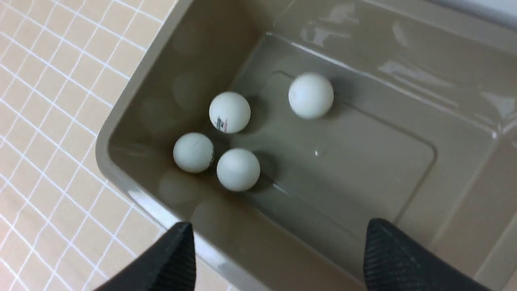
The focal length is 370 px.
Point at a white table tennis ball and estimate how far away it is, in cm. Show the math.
Position in the image: (311, 91)
Endpoints: (311, 72), (311, 119)
Span in pixels = 119 - 72 = 47 px
Physical span ≈ 4.0 cm
Depth = focal length × physical span / span in pixels = 370 × 4.0 / 47 = 31.5 cm
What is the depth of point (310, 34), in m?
0.347
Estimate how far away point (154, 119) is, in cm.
32.9
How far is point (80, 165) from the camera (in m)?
0.444
